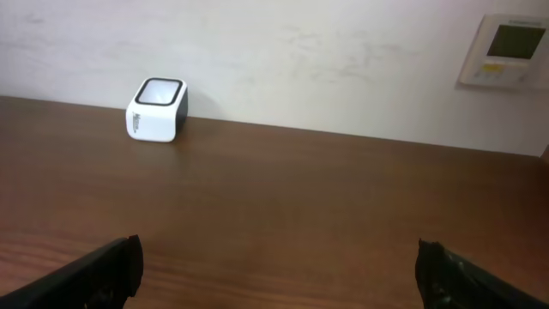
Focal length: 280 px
Depth estimate for the wall panel @ column 513, row 47, please. -> 513 millimeters.
camera-to-point column 187, row 81 minus camera-to-point column 383, row 183? -> 138 millimeters.
If you measured from the camera, would point column 422, row 55 or point column 438, row 248 be closer? -> Point column 438, row 248.
How far away does point column 171, row 252 sit from the point where this was shot? -> 303 millimeters.
how far away is point column 231, row 233 from the camera in this shot -> 338 millimeters.
From the camera's point of view, is point column 423, row 144 more than 300 millimeters away? Write 1 for yes and 0 for no. -> 1
What's the 3D distance the wall panel @ column 513, row 47 to point column 171, row 252? -> 671 millimeters.
How far do you reckon point column 438, row 248 is from point column 423, row 144? -> 608 millimeters.
